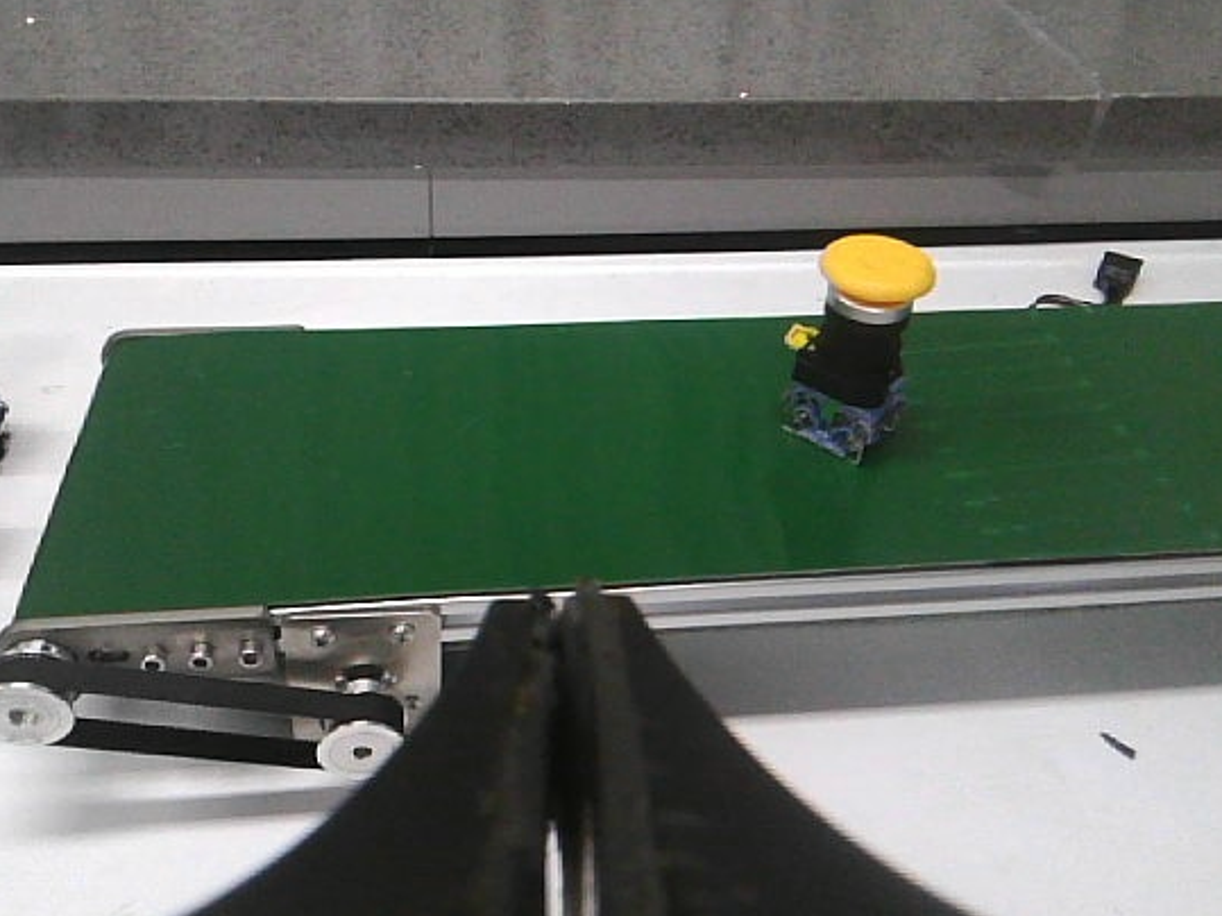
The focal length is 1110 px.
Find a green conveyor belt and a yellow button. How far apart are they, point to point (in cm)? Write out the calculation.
Green conveyor belt: pixel (404, 463), depth ≈ 39.5 cm
Yellow button: pixel (878, 270), depth ≈ 38.1 cm
Difference in the image plane ≈ 17.7 cm
Depth difference = 39.5 − 38.1 = 1.4 cm
Total distance = √(difference in the image plane² + depth difference²) = √(17.7² + 1.4²) = 17.8 cm
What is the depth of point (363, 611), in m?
0.344
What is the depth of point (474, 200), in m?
0.630
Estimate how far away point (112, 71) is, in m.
0.588
